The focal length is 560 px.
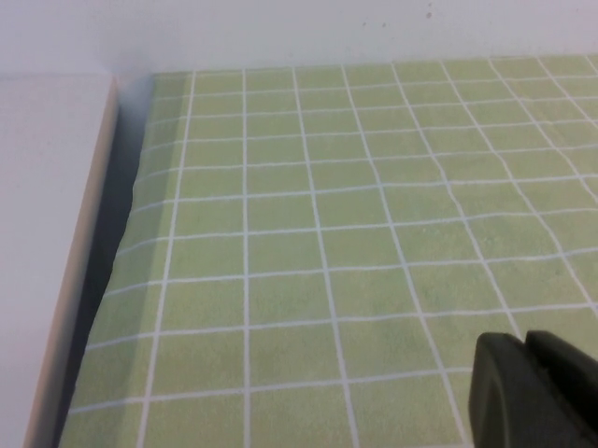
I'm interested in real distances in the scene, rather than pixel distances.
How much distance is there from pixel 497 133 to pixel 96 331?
365 mm

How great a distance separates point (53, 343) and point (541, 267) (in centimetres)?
30.3

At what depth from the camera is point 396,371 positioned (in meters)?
0.305

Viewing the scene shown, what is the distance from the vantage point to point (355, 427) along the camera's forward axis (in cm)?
28.1

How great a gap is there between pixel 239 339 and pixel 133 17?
0.384 m

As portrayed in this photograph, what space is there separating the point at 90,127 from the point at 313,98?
210mm

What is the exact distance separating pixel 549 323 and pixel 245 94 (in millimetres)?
358

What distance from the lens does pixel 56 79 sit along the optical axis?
1.946 ft

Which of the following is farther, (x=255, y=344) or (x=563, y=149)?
(x=563, y=149)

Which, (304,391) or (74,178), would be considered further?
(74,178)

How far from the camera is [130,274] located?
36.5 cm

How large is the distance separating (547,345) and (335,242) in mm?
285

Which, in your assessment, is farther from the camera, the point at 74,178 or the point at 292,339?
the point at 74,178

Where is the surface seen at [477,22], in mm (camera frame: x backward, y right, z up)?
(-594, 190, 218)

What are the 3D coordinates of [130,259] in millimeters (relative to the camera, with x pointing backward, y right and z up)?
(-377, -110, -18)

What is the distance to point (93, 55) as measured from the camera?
0.585 metres

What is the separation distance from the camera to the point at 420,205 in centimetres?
41.6

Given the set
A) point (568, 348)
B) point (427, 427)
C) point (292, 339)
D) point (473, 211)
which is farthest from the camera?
point (473, 211)

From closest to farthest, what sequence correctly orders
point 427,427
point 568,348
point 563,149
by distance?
point 568,348 < point 427,427 < point 563,149

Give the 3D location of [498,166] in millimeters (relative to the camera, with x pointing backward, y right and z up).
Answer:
(-454, 162, 52)

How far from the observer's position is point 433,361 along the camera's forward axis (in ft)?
1.016

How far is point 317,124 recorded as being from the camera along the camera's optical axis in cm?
51.2

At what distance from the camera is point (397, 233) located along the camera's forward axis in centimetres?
39.3
